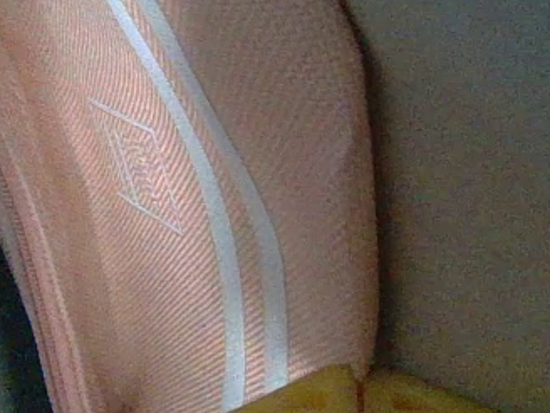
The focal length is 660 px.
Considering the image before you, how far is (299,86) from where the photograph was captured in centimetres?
8.3

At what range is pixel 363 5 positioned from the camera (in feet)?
0.248

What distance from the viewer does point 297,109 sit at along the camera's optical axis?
84 millimetres

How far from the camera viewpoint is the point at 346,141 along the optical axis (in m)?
0.083

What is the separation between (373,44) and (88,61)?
0.190 ft

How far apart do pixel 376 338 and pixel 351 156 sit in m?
0.028

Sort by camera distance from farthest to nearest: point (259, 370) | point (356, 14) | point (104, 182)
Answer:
point (104, 182), point (259, 370), point (356, 14)

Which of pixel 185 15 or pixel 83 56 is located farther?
pixel 83 56

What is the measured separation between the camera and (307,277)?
92mm

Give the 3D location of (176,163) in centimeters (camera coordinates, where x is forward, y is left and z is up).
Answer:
(10.3, 1.5, 0.7)

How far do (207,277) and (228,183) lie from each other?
0.020 m

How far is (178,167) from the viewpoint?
0.339ft

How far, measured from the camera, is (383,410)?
0.078 meters

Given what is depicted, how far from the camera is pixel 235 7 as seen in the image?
0.082 m

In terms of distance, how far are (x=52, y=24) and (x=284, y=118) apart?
0.186 ft

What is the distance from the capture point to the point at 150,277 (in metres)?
0.127

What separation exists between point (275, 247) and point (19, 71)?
7.3 centimetres

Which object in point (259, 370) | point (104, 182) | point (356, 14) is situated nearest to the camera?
point (356, 14)

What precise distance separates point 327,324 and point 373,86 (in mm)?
34

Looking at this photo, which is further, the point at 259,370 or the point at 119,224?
the point at 119,224

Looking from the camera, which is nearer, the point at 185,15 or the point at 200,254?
the point at 185,15

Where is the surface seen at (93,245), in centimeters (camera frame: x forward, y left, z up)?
(14.3, 3.7, -0.8)

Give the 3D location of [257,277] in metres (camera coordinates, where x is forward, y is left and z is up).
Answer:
(0.098, 0.002, -0.010)
